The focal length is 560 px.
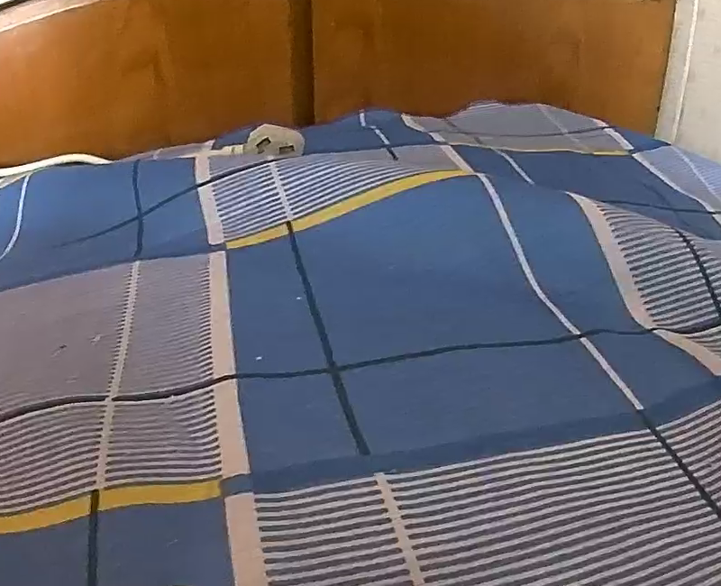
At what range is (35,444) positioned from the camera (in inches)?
6.09

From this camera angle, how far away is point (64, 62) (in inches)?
15.65

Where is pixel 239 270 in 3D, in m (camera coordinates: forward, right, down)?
(0.248, -0.054, -0.012)

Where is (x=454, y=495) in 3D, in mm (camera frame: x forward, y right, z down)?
(137, 25, 52)

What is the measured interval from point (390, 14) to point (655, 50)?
0.295m

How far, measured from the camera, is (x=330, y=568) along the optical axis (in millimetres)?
117

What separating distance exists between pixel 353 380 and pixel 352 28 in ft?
1.246

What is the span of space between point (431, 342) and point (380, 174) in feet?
0.365

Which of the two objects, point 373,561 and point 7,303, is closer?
point 373,561

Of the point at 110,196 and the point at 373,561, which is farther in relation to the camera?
the point at 110,196

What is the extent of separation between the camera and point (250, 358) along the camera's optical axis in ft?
0.625

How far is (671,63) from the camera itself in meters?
0.517

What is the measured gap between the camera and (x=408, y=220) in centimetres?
25.7

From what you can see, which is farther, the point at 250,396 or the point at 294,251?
the point at 294,251

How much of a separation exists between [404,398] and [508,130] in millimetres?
360

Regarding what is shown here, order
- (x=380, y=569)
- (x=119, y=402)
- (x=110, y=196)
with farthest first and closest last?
1. (x=110, y=196)
2. (x=119, y=402)
3. (x=380, y=569)

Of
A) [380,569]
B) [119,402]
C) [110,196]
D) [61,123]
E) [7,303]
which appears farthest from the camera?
[61,123]

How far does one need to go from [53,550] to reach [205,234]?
0.615ft

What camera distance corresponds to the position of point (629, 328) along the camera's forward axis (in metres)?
0.211

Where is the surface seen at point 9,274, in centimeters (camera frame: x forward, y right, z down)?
(26.3, -19.1, -2.2)

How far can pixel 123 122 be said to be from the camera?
43.9cm

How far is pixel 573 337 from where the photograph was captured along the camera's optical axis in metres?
0.204

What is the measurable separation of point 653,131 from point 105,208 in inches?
22.15
